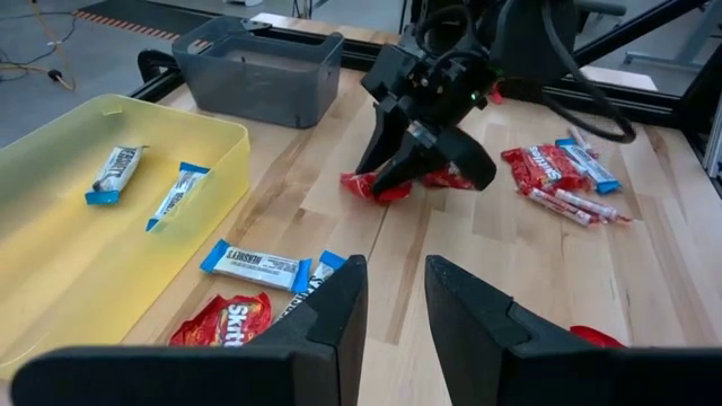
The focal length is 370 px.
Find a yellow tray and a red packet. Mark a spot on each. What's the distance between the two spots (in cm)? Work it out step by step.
Yellow tray: at (88, 268), depth ≈ 31.2 cm
Red packet: at (231, 320), depth ≈ 27.7 cm
Offset across the image ≈ 14.1 cm
Depth offset = 31.2 − 27.7 = 3.5 cm
Total distance = √(offset across the image² + depth offset²) = √(14.1² + 3.5²) = 14.5 cm
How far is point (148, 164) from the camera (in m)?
0.410
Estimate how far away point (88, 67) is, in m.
2.374
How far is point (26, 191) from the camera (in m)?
0.354
